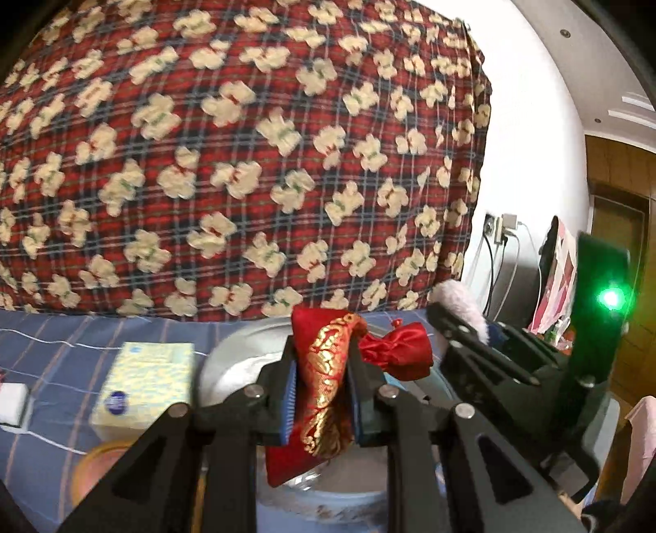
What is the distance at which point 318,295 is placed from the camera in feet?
1.62

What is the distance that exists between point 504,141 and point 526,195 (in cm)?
26.4

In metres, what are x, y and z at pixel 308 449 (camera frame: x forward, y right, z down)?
(0.080, -0.005, 0.064)

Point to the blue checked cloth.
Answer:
[62, 353]

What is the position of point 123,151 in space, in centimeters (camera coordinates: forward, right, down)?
(24.1, -28.5, -18.7)

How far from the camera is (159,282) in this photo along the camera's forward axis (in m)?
0.35

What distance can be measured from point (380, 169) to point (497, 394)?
452 millimetres

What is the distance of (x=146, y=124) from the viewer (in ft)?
0.79

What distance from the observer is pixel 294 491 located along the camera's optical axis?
0.372 feet

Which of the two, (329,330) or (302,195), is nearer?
(329,330)

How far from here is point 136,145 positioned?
248 millimetres

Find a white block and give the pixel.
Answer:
(12, 404)

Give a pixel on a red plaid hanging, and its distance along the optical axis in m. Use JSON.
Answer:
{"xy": [246, 164], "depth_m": 0.342}

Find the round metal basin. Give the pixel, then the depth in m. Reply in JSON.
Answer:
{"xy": [230, 361], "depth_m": 0.275}

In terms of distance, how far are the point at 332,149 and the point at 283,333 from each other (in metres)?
0.31

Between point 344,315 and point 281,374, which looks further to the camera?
point 344,315

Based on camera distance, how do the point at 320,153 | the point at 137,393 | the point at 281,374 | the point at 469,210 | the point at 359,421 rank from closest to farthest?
1. the point at 359,421
2. the point at 281,374
3. the point at 137,393
4. the point at 320,153
5. the point at 469,210

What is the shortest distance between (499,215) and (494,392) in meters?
0.83

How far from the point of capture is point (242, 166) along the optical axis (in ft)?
1.11

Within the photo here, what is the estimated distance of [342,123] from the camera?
0.38 meters

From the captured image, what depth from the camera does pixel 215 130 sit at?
29.6 cm

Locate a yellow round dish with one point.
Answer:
(103, 472)

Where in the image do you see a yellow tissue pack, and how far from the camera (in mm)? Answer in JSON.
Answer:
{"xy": [144, 386], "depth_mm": 172}
